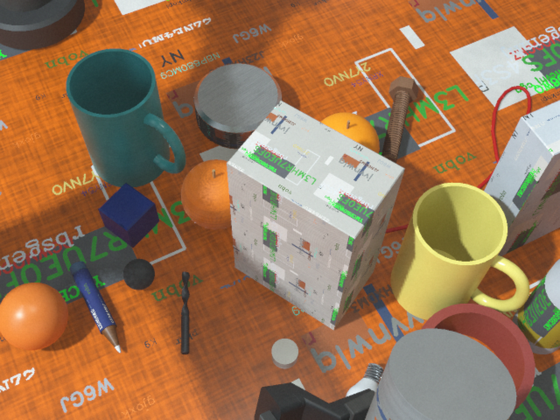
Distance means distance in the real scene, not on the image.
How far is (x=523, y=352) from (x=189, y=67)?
1.416ft

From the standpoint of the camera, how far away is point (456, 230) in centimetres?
61.5

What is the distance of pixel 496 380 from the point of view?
0.29 meters

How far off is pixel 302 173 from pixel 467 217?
0.563 feet

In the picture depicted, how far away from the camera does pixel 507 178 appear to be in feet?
1.86

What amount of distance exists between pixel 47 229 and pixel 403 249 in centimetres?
32.1

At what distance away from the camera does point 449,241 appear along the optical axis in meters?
0.63

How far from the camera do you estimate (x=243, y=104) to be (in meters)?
0.69

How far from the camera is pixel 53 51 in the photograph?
76.6cm

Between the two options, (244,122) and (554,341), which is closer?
(554,341)

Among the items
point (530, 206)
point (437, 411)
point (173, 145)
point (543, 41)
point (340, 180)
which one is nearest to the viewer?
point (437, 411)

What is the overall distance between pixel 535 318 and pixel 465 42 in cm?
34.0

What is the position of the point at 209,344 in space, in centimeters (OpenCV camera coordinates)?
(-5.9, 11.3, 60.8)

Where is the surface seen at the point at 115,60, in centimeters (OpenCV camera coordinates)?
(-14.4, -13.1, 63.5)

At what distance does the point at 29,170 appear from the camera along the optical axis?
27.20 inches

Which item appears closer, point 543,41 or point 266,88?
point 266,88

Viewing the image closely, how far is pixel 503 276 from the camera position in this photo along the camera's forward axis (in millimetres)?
644
